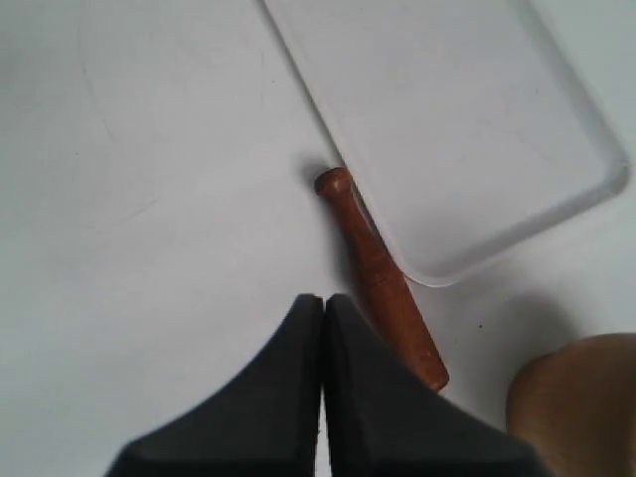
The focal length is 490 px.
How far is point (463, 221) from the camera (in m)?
0.344
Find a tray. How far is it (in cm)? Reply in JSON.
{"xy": [447, 119], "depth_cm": 36.1}
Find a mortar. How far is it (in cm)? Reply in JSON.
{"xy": [581, 407], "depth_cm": 23.6}
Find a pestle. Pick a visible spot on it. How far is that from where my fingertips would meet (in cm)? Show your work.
Where the fingertips would meet: at (324, 354), depth ≈ 12.0 cm
Pestle: at (380, 279), depth ≈ 29.7 cm
Forward = object depth - fingertip depth = 29.7 - 12.0 = 17.7 cm
Right of the fingertips ≈ 3.6 cm
Down from the fingertips ≈ 0.4 cm
Straight-line distance = sqrt(forward^2 + right^2 + down^2) = sqrt(17.7^2 + 3.6^2 + 0.4^2) = 18.1 cm
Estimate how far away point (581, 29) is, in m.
0.402
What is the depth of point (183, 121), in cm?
33.0
